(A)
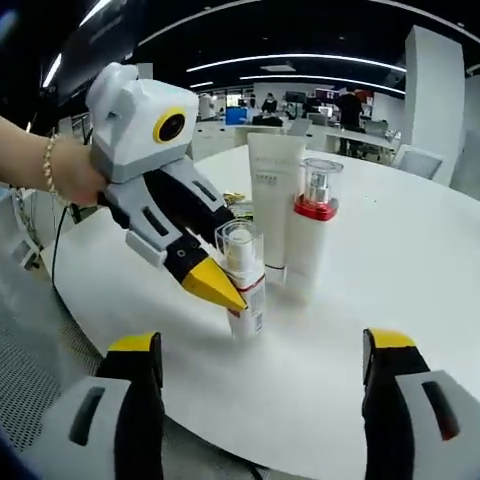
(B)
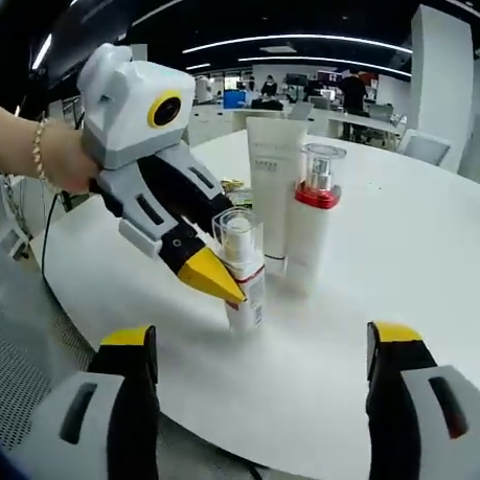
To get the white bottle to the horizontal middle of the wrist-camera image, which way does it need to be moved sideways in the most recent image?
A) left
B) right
A
